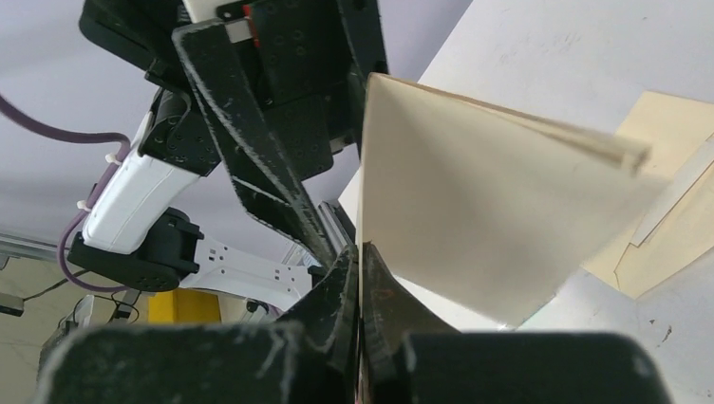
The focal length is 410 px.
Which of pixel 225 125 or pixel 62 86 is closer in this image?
pixel 225 125

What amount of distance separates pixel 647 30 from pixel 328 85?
1.667ft

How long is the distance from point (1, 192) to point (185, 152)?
638mm

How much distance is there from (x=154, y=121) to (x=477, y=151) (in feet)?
0.95

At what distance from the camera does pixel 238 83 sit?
17.7 centimetres

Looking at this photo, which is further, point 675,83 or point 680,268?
point 675,83

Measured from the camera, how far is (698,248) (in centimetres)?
39.7

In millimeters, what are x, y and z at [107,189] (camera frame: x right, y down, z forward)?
(-245, -13, 405)

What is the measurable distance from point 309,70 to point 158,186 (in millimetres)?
238

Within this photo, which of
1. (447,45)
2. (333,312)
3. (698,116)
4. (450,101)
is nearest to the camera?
(333,312)

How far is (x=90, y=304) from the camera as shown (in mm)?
801

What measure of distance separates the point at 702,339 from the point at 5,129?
0.99 m

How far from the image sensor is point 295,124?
8.57 inches

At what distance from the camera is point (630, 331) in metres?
0.42

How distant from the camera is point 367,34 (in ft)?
0.66

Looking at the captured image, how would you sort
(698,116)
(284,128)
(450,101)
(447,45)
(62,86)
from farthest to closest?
1. (447,45)
2. (62,86)
3. (698,116)
4. (284,128)
5. (450,101)

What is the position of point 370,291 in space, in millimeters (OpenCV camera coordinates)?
(3, 21, 96)

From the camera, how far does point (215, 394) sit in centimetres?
3.0

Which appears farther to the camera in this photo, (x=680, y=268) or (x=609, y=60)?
(x=609, y=60)

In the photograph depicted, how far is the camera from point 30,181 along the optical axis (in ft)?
2.44

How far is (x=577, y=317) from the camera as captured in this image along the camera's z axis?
462 millimetres

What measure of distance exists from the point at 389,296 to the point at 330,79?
0.498 ft

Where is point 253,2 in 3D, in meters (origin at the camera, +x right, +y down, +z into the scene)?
(-0.046, -0.089, 0.181)
